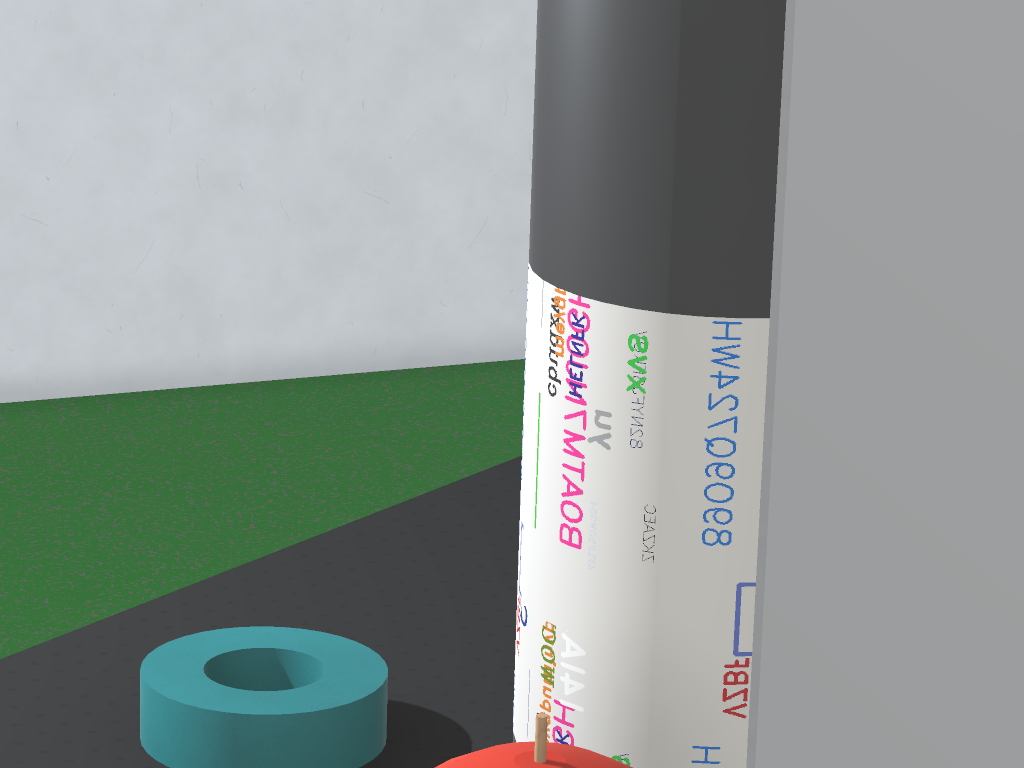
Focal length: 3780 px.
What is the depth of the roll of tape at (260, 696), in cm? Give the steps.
Actual size ~ 6.4 cm
Endpoints: (140, 696), (386, 696)
Size in pixels = 386 - 140 = 246 px
Distance from the camera = focal length * actual size / size in pixels = 3780 * 6.4 / 246 = 98.3 cm
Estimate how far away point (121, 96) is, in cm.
347.8
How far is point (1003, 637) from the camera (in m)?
0.684
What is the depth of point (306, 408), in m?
3.529
